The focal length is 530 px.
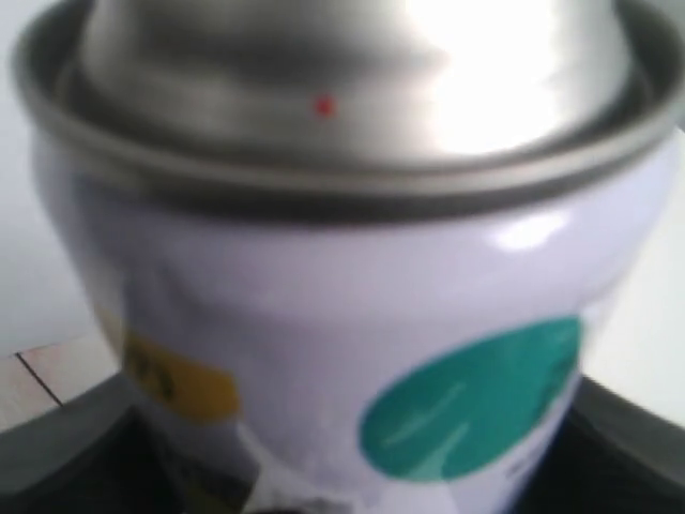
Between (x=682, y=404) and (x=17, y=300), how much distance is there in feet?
1.11

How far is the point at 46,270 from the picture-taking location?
0.732ft

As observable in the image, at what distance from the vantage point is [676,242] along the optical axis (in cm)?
34.9

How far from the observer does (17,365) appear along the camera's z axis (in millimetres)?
205

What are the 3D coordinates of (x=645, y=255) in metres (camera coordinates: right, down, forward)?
(0.192, 0.012, 0.336)

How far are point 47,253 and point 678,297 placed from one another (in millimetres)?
350

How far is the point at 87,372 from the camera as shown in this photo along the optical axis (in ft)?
0.69

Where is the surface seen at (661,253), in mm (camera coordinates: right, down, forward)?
(205, 11, 342)

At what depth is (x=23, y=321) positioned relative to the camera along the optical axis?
8.35 inches

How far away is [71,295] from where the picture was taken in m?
0.22

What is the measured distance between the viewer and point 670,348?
12.25 inches

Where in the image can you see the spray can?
[353,290]

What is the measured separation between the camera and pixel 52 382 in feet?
0.68

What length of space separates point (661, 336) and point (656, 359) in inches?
0.63

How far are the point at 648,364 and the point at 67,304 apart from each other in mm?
301
